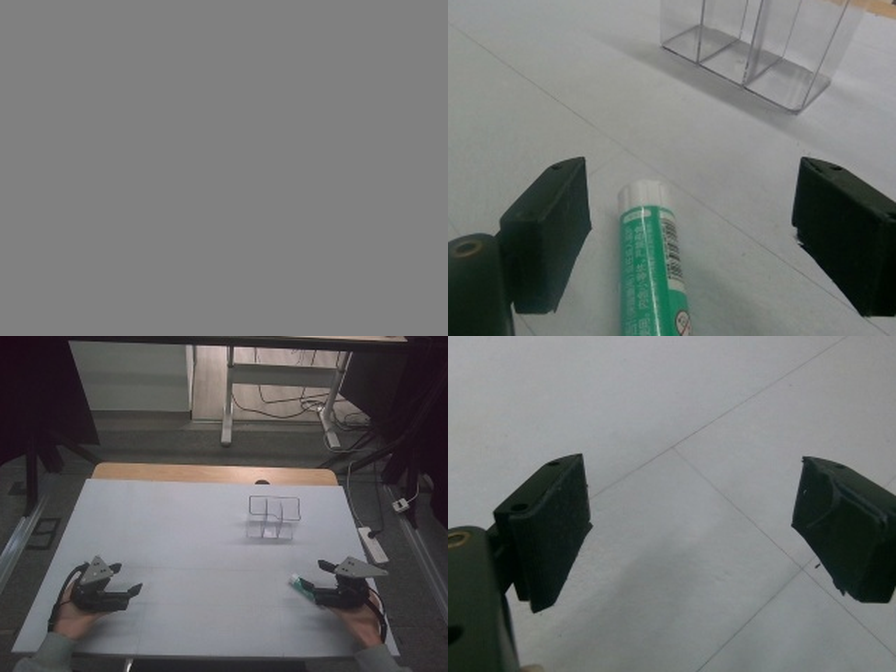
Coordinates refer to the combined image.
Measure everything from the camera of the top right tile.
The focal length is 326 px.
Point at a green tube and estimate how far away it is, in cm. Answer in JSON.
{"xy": [653, 274], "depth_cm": 11.8}
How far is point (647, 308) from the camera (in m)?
0.109
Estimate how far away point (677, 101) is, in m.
0.223
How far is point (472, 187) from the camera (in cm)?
17.1
